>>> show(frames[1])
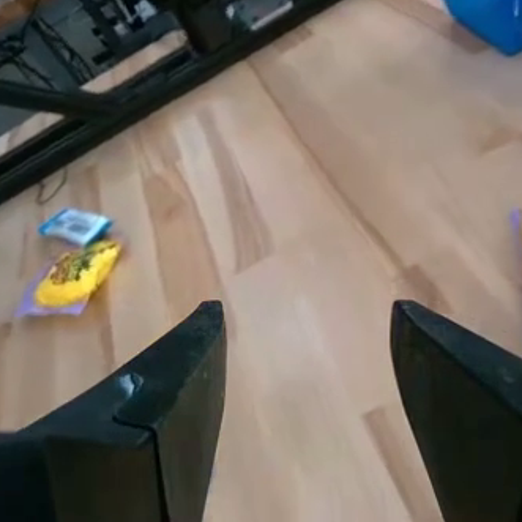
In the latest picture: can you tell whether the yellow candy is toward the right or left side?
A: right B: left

B

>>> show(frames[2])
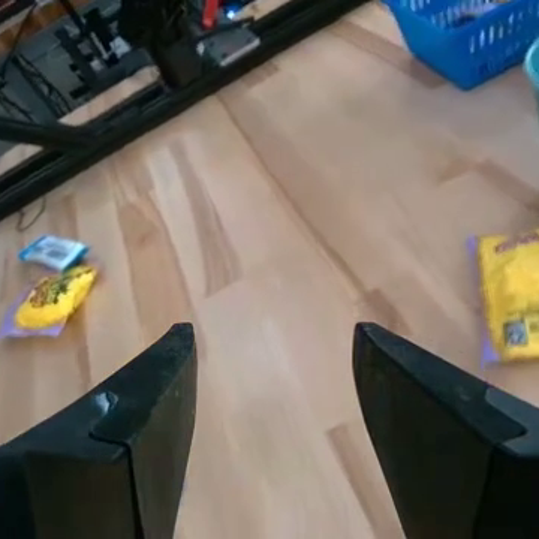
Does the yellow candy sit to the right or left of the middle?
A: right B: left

B

